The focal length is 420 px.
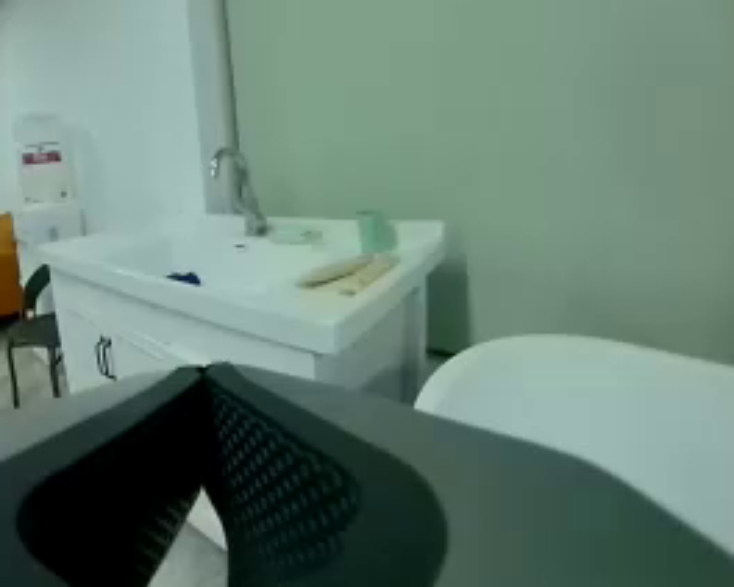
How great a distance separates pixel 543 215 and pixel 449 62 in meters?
0.414

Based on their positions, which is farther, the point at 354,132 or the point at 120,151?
the point at 120,151

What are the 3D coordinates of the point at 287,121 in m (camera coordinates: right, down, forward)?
(-0.220, -0.516, 1.198)

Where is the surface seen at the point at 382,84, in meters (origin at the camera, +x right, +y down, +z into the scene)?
(0.066, -0.530, 1.040)

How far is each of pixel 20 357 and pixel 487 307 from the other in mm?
2102

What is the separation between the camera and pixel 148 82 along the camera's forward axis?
1231 mm

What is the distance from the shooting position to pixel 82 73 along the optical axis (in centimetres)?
143.3

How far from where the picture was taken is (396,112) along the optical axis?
105.0cm

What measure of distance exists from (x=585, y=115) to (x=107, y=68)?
1687 mm

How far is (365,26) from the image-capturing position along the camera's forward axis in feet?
3.277

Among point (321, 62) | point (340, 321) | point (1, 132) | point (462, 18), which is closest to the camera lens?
point (340, 321)

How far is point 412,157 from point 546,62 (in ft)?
1.262

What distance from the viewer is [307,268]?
90.1 cm

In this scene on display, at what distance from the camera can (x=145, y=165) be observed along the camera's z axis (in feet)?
4.464

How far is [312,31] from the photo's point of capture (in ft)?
3.482

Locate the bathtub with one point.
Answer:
(715, 465)

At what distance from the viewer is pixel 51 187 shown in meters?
1.606

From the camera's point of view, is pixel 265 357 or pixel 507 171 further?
pixel 507 171
